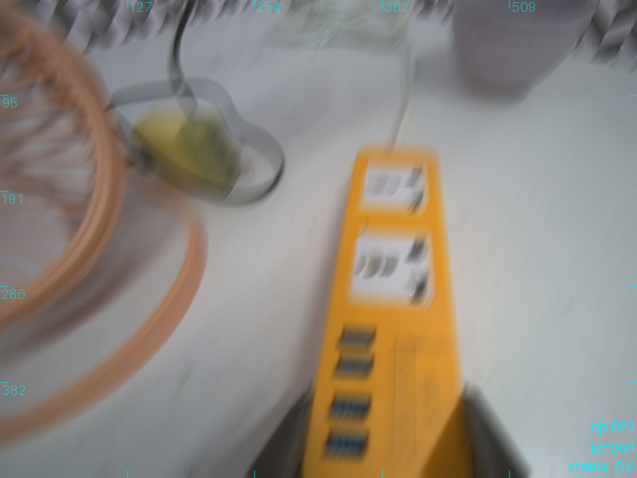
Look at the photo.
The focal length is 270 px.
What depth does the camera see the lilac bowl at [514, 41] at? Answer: The picture puts the lilac bowl at [514, 41] at a depth of 20.4 cm.
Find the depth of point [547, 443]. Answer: In this image, the depth of point [547, 443] is roughly 9.7 cm.
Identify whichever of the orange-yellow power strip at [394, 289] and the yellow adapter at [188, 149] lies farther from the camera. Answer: Looking at the orange-yellow power strip at [394, 289] and the yellow adapter at [188, 149], the one further back is the yellow adapter.
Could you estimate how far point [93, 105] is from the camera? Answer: From the viewpoint of this photo, point [93, 105] is 12.6 cm away.
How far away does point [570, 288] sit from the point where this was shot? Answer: Point [570, 288] has a depth from the camera of 13.3 cm.
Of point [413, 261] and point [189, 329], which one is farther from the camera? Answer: From the camera's viewpoint, the farther of point [189, 329] and point [413, 261] is point [189, 329].
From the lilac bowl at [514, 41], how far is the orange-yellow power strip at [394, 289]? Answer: The lilac bowl at [514, 41] and the orange-yellow power strip at [394, 289] are 23.3 cm apart.
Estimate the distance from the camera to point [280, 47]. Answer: The picture puts point [280, 47] at a depth of 37.3 cm.
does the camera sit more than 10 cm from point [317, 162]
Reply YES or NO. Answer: YES.
